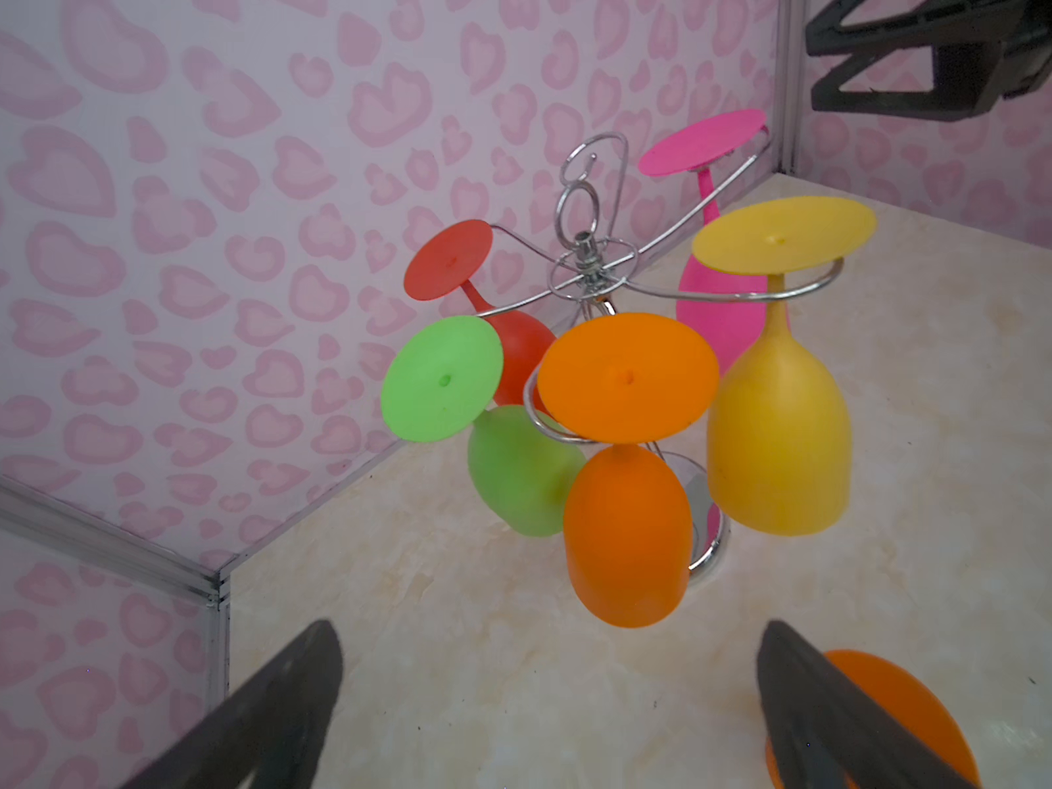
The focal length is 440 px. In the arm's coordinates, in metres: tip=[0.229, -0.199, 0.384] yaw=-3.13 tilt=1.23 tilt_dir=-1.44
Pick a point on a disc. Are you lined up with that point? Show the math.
Disc: at (444, 373)
Spot straight below the gripper: (686, 780)
Gap right in the image ≈ -0.073 m
Gap up in the image ≈ 0.150 m
Image right, in the arm's axes = (cos(yaw), sin(yaw)) = (cos(-3.13), sin(-3.13)) = (-1.000, -0.012)
Image up, in the arm's axes = (-sin(yaw), cos(yaw)) = (0.012, -1.000)
Move = gap right · image right + gap up · image up = -0.073 · (-1.000, -0.012) + 0.150 · (0.012, -1.000) = (0.075, -0.149) m
Target = tip + move = (0.229, -0.199) + (0.075, -0.149) = (0.304, -0.348) m
Distance to move = √(0.075² + (-0.149)²) = 0.167 m
Lined up (within 0.02 m)? 0.167 ≥ 0.02, so no
